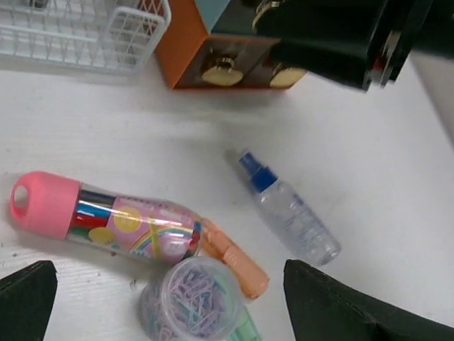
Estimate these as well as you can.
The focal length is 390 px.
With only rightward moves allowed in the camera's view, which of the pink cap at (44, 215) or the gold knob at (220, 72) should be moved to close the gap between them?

The pink cap.

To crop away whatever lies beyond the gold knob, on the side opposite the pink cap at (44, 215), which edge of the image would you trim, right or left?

Right.

